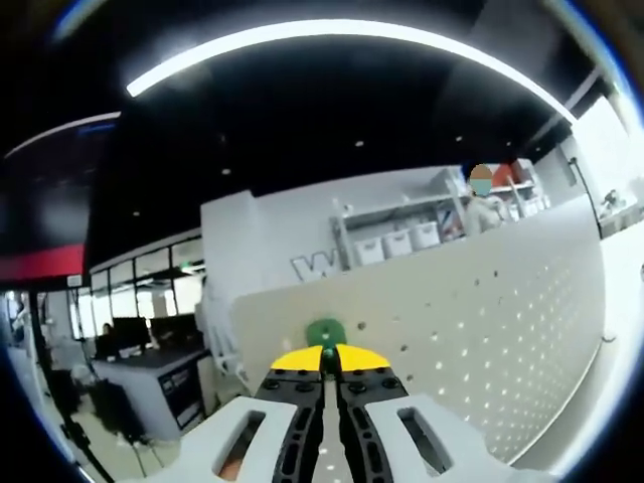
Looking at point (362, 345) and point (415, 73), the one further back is point (415, 73).
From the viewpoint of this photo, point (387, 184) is two hundred ninety-one centimetres away.
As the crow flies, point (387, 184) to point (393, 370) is three hundred seven centimetres.
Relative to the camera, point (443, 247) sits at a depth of fifteen centimetres.
